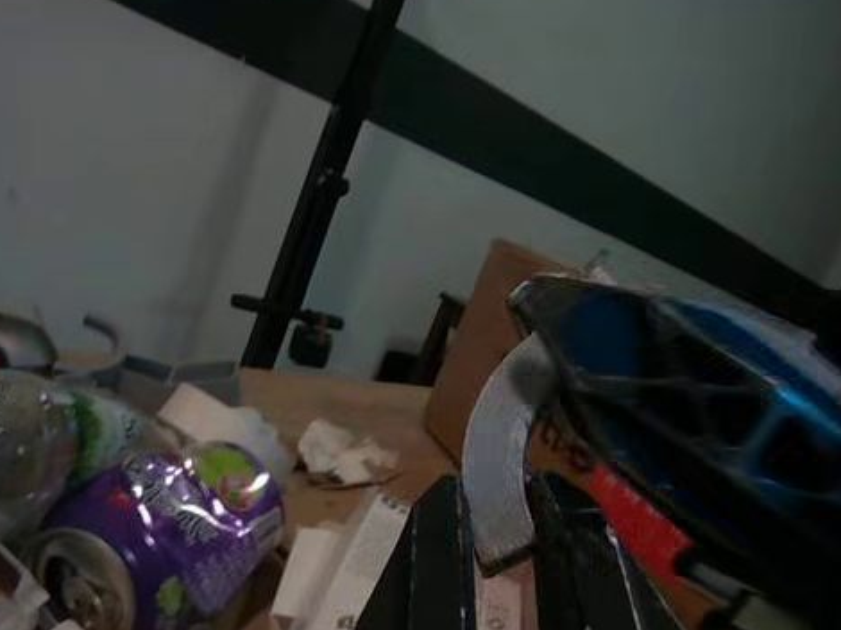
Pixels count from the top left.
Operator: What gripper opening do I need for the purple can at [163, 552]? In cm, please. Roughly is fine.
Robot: I'd estimate 7 cm.
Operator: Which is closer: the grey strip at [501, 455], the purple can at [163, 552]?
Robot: The grey strip sits closer.
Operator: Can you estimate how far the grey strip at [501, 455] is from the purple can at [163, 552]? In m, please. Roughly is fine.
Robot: The distance is about 0.19 m.
